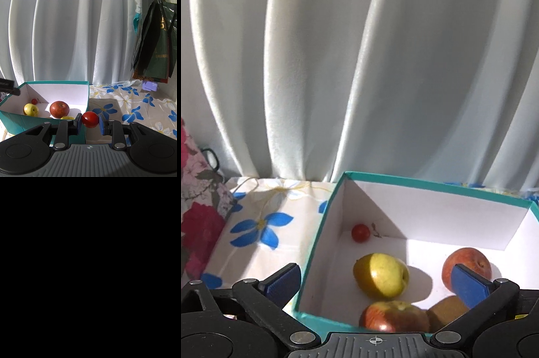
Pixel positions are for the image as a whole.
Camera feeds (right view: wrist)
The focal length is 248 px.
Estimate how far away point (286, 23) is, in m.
0.274
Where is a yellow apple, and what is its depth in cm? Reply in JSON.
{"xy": [382, 279], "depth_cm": 26.2}
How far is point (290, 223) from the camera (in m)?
0.387
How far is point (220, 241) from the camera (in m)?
0.336
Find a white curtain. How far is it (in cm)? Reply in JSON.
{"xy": [375, 88], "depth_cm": 36.8}
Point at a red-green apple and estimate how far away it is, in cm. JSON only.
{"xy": [394, 317], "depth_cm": 21.1}
